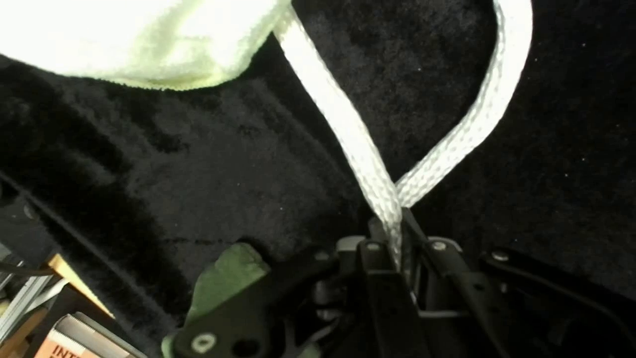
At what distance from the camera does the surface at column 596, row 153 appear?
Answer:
~0.177 metres
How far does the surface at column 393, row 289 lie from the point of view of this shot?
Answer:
~0.096 metres
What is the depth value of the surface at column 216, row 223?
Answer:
~0.198 metres
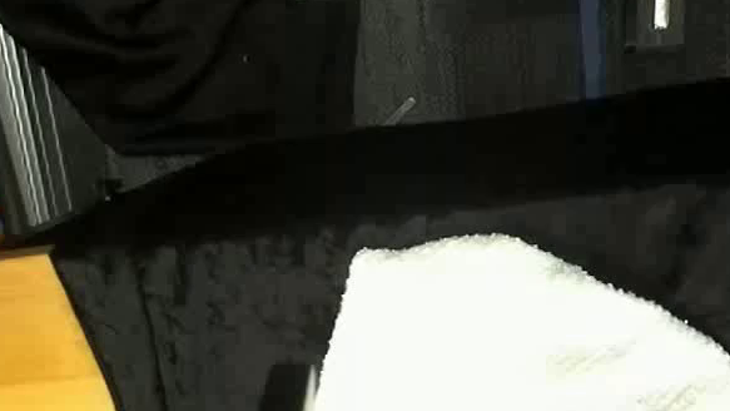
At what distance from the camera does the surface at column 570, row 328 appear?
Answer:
~0.379 metres
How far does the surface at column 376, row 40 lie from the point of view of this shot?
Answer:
~1.349 metres
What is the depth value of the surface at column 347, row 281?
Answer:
~0.401 metres
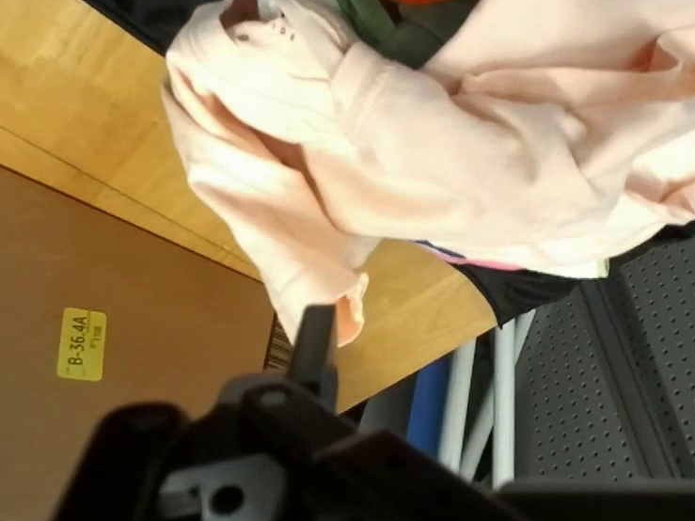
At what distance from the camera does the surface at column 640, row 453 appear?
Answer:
~0.964 metres
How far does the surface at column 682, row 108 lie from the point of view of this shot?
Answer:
~0.263 metres
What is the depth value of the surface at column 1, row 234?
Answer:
~0.452 metres
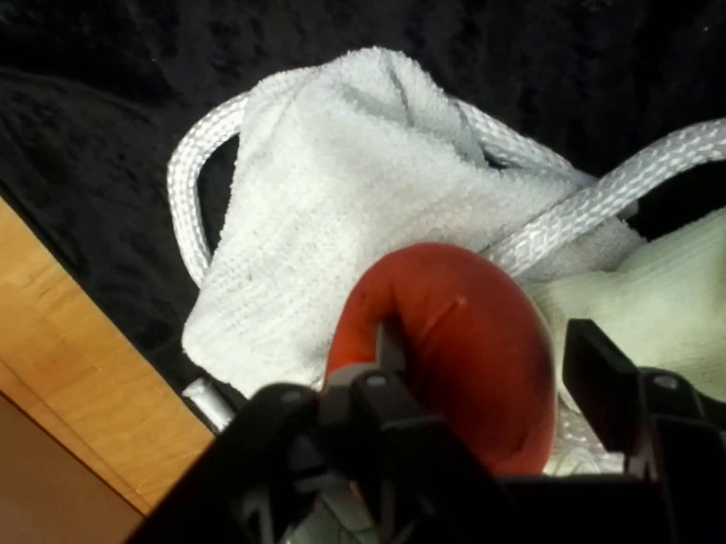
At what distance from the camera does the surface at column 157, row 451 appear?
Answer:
~0.386 metres
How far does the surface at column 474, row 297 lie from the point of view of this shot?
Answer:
~0.153 metres
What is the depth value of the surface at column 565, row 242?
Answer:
~0.194 metres
